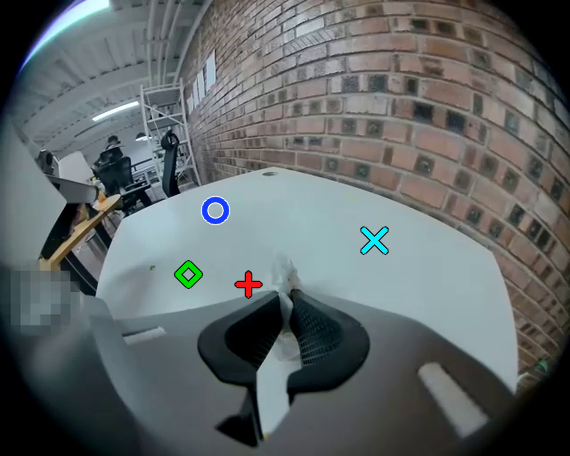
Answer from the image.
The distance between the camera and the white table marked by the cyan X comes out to 18 centimetres.
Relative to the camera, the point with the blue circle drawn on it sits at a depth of 26 centimetres.
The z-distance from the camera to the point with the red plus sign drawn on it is 13 centimetres.
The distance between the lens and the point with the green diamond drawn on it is 13 centimetres.
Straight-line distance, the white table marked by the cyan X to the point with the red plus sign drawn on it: 18 centimetres.
